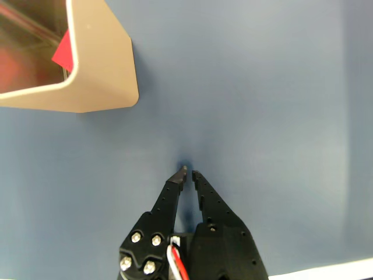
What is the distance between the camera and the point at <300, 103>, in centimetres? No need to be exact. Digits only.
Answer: 14
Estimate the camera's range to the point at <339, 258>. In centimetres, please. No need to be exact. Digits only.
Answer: 15
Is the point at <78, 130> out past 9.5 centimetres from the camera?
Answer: yes
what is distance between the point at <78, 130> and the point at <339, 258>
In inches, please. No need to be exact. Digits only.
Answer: 13
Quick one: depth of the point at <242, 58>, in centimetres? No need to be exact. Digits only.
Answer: 15
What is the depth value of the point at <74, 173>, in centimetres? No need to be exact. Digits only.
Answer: 16
